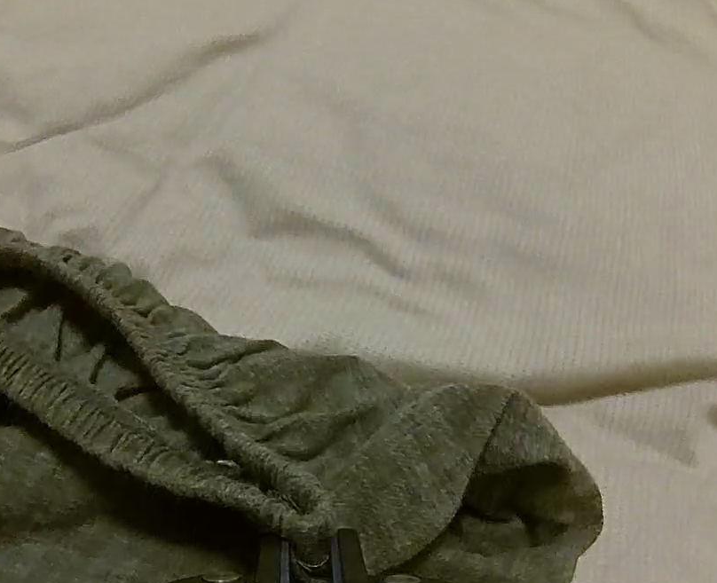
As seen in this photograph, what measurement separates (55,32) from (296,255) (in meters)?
0.209

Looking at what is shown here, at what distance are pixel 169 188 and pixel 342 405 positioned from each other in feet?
0.461

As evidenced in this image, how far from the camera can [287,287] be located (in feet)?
0.769

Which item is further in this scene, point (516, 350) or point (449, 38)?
point (449, 38)

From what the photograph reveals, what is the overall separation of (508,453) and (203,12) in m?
0.283

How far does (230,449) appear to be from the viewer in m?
0.146

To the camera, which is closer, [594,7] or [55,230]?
[55,230]

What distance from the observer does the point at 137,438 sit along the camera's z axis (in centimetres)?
15.8

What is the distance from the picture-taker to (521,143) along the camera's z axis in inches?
11.17

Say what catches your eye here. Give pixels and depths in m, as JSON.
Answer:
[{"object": "gathered elastic waistband", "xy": [105, 341], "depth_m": 0.173}, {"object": "wide bed", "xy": [405, 110], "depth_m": 0.291}]

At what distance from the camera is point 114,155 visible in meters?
0.269

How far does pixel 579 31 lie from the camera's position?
0.340 metres

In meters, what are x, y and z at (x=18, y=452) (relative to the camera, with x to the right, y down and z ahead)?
(-0.093, 0.041, 0.162)

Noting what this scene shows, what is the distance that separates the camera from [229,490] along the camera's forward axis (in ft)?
0.450

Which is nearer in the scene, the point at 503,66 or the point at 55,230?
the point at 55,230

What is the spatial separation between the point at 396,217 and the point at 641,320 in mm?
99

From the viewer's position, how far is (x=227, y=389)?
0.161 meters

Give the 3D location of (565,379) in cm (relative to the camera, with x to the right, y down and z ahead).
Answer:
(7.0, 2.8, 21.8)
